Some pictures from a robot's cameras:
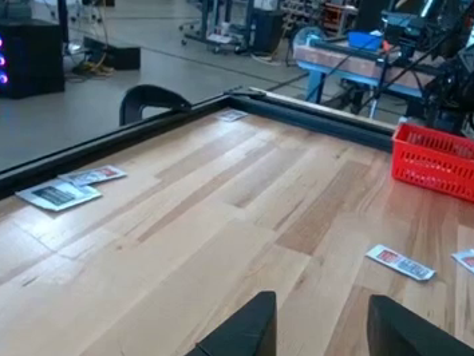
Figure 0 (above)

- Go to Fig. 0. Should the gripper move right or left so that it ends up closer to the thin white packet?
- right
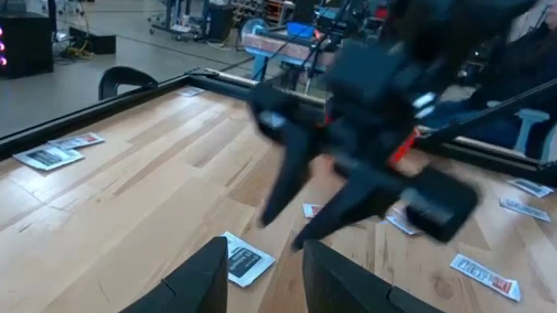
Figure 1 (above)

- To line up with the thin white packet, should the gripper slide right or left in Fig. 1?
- right
